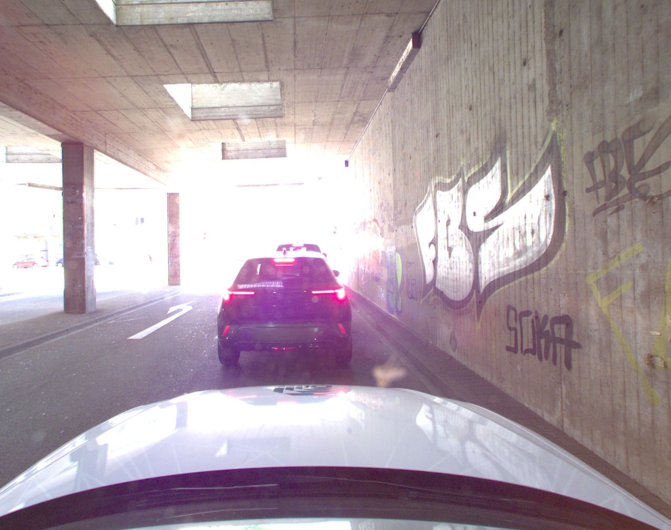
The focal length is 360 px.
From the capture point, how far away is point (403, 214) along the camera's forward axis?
6.93 m

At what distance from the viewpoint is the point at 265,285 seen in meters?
4.37

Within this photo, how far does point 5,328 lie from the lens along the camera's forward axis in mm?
6258

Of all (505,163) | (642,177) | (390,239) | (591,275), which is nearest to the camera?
(642,177)

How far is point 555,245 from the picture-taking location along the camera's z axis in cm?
302

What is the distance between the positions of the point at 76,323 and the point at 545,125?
27.3ft

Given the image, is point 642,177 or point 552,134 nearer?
point 642,177

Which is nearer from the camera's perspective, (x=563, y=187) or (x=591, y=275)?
(x=591, y=275)

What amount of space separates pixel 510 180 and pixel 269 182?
1444 cm

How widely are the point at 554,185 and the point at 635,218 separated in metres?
0.71

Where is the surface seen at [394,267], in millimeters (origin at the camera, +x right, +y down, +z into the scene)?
(1170, 32, 7650)

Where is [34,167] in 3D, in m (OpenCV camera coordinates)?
(-11.29, -3.60, 12.08)

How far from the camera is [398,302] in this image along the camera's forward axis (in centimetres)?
741

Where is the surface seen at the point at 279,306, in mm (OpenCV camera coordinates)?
(-715, 495, 4376)

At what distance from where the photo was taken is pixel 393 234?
7.58 meters

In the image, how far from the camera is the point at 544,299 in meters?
3.19

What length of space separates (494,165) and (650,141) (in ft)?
5.36

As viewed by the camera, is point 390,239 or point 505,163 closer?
point 505,163

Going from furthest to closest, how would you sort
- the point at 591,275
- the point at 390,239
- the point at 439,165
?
1. the point at 390,239
2. the point at 439,165
3. the point at 591,275

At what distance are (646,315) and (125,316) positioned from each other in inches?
356

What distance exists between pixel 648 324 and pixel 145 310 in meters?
9.57

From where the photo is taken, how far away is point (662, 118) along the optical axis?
7.12ft

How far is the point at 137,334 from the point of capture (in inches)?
252
